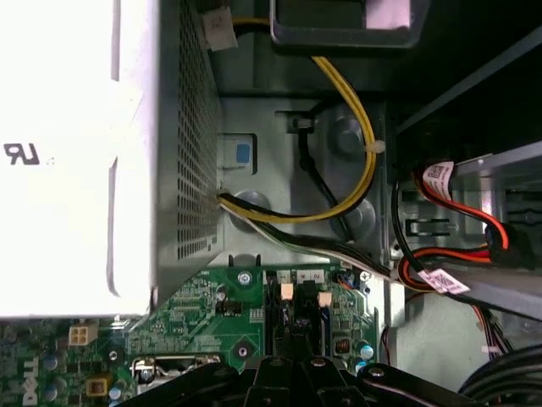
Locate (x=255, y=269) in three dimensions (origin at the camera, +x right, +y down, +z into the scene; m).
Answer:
(-0.009, 0.037, 0.202)

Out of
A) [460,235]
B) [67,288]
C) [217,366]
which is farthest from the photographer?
[460,235]

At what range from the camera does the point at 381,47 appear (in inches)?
2.67

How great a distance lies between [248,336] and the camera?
19.9 centimetres

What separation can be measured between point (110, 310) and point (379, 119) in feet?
0.663

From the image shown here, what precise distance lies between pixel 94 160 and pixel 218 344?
0.164 m

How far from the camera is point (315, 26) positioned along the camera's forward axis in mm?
69

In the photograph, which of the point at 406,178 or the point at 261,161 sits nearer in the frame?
the point at 406,178

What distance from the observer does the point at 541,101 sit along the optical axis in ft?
0.352

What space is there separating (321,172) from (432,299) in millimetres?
113

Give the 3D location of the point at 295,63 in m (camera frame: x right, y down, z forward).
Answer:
(0.013, -0.073, 0.169)

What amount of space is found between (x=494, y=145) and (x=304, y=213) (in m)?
0.112

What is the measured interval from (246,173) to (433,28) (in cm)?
12.6

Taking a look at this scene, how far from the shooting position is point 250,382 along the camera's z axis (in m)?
0.102

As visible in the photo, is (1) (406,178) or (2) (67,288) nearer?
(2) (67,288)

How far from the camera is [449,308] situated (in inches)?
8.82

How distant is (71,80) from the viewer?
2.39 inches

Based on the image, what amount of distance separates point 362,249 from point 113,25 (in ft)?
0.612

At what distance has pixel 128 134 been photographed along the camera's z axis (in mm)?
61

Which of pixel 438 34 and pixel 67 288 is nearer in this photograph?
pixel 67 288

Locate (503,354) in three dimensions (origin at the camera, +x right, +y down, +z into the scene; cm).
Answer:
(11.1, 7.0, 15.7)

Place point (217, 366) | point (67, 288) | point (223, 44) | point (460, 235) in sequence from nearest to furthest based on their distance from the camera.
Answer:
point (67, 288)
point (217, 366)
point (223, 44)
point (460, 235)

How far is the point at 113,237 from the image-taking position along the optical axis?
6.0 cm
